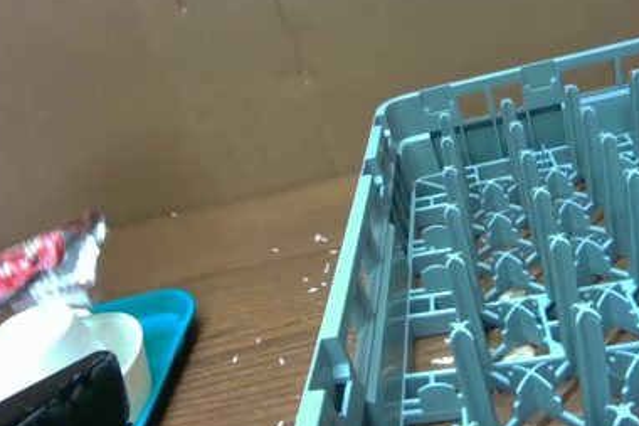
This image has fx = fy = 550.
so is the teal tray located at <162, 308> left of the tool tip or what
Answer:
yes
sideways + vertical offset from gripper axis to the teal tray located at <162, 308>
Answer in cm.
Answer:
You'd move 19.5 centimeters left and 22.6 centimeters down.
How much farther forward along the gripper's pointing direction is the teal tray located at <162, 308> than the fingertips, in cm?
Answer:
Looks like 31.3 centimeters.
